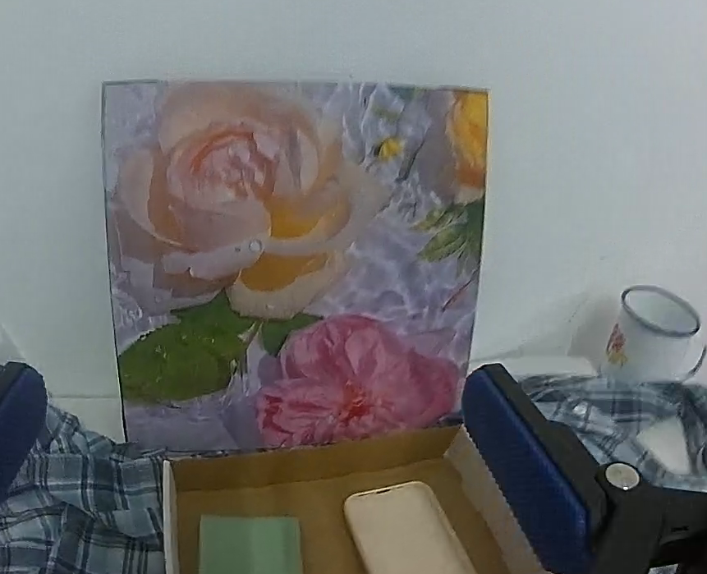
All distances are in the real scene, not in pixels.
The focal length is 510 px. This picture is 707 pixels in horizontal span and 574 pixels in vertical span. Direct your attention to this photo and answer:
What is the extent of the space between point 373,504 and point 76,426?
0.245 m

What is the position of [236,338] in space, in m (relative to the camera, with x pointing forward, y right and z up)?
(0.374, -0.087, -0.040)

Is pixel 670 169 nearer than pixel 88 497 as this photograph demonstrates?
No

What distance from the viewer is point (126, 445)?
0.354m

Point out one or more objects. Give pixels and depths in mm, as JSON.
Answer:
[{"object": "open cardboard box", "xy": [174, 571], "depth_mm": 261}, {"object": "cream phone case", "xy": [420, 567], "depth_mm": 321}, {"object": "white mug", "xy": [654, 334], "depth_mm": 465}]

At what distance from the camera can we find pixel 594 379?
484 millimetres

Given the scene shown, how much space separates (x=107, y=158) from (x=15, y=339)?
0.198 m

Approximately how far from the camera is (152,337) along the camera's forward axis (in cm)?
35.6

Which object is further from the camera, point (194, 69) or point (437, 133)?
point (437, 133)

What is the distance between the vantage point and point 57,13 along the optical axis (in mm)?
267

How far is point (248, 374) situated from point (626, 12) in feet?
1.645

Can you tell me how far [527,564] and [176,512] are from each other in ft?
0.830

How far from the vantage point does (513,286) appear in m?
0.518

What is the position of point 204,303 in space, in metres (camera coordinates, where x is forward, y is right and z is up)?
(0.360, -0.108, -0.013)

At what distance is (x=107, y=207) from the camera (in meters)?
0.322

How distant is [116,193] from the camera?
1.054ft

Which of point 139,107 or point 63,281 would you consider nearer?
point 139,107

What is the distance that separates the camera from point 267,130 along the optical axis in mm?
338
